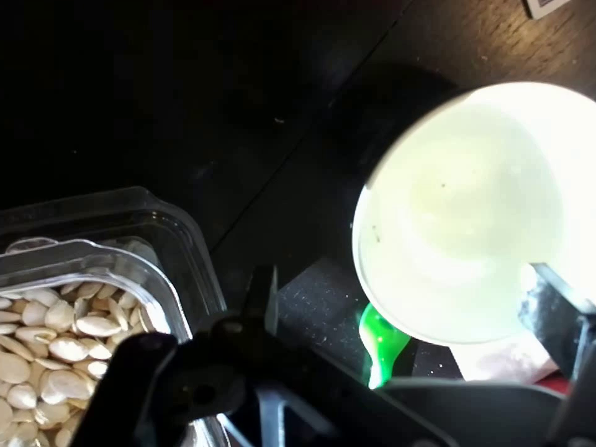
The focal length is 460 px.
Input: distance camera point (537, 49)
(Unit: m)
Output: I'd say 0.211 m.
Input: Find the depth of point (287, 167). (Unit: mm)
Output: It's about 229 mm away.
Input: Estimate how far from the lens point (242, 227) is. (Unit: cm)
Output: I'd estimate 24.1 cm.
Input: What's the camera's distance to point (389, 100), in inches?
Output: It's 8.6 in away.
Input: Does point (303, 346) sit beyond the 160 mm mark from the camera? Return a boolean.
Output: true
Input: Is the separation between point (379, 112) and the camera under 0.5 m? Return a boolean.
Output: true
